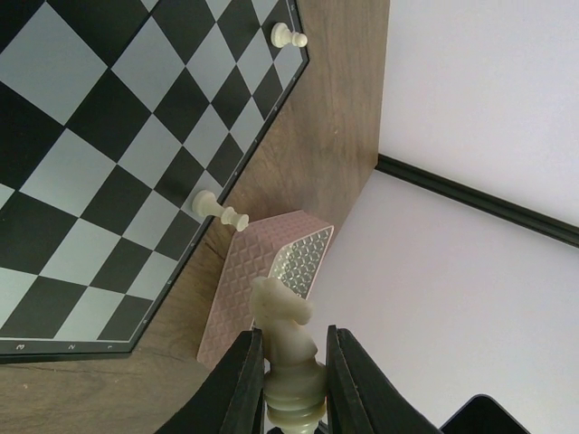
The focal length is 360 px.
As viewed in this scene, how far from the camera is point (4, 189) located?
0.444 feet

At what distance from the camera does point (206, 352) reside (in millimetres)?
383

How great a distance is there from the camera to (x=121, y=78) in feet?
0.521

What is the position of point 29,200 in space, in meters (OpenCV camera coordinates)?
(-0.109, -0.008, 0.145)

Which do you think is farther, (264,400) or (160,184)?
(160,184)

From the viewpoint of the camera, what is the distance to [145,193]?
0.201 metres

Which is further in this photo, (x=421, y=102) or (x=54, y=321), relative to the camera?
(x=421, y=102)

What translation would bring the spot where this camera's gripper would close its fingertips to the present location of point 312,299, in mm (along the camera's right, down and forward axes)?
(40, 134, 655)

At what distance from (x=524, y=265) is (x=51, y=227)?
815mm

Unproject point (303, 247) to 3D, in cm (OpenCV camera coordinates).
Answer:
(1.5, 3.9, 50.6)

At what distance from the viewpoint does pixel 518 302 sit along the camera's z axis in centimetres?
69.3

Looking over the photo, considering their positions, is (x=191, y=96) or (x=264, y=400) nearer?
(x=264, y=400)

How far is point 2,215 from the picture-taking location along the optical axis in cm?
13.9

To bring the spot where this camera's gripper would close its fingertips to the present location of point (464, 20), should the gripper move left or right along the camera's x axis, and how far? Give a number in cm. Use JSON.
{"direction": "right", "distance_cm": 23.3}

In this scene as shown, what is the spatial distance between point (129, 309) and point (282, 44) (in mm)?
210

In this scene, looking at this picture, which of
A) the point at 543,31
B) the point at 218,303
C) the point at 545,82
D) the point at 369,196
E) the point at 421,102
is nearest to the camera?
the point at 218,303

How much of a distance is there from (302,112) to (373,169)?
1.516 feet

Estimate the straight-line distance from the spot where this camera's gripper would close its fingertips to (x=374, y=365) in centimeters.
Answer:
3.0

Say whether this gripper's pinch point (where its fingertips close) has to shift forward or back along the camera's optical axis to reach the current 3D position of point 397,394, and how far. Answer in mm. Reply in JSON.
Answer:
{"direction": "back", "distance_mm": 35}

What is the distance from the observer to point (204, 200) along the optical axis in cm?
24.3

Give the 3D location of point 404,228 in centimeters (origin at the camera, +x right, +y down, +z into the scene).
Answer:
(24.9, 1.8, 79.1)

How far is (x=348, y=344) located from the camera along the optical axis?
0.081 m

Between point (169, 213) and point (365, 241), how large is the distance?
0.613 metres

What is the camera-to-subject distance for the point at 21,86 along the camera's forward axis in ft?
0.415

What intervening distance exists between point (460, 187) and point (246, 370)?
32.14 inches

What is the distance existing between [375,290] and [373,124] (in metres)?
0.338

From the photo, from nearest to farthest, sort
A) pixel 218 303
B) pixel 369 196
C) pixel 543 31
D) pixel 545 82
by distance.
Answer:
pixel 218 303, pixel 543 31, pixel 545 82, pixel 369 196
